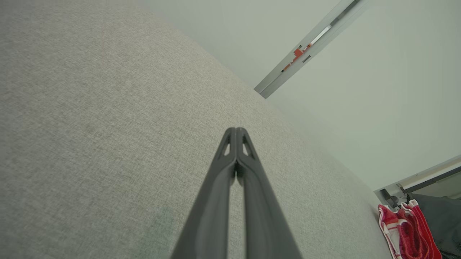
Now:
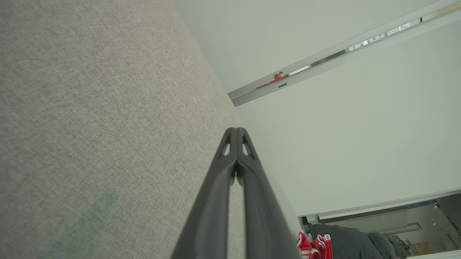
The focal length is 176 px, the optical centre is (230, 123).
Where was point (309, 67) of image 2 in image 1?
[329, 28]
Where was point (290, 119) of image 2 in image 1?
[328, 90]
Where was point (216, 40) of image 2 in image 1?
[225, 43]
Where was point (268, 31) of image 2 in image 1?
[272, 11]
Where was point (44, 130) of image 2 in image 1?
[97, 160]
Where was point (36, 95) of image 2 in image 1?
[84, 134]
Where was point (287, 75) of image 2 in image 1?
[309, 45]
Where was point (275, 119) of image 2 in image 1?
[312, 96]
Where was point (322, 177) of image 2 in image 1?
[390, 141]
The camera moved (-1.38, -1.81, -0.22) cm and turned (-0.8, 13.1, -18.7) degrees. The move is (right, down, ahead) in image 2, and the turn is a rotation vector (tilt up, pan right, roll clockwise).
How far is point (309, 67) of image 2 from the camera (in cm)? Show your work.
Same point in image 1: (329, 28)
Lens distortion: small
With the camera's turn undone = (329, 28) rotated by (0.8, -13.1, 18.7) degrees = (304, 62)
Shift in x = 304 - 309 = -5 px, too small to triangulate
Depth by eye ~ 67.5 cm
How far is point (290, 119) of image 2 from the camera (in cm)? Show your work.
Same point in image 1: (328, 90)
Lens distortion: small
With the camera's turn undone = (328, 90) rotated by (0.8, -13.1, 18.7) degrees = (286, 115)
Shift in x = 286 - 290 = -4 px, too small to triangulate
Depth by eye ~ 80.7 cm
